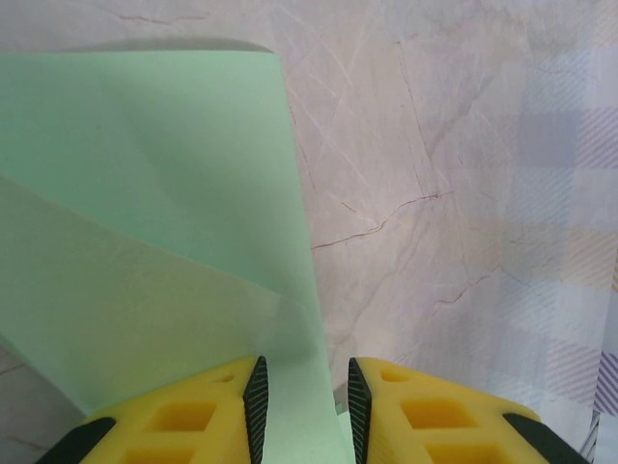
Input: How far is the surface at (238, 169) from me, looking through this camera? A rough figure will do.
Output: 8 centimeters.
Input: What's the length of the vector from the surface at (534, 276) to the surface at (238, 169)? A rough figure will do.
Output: 24 centimeters.
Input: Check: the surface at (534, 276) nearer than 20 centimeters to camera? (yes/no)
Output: No.
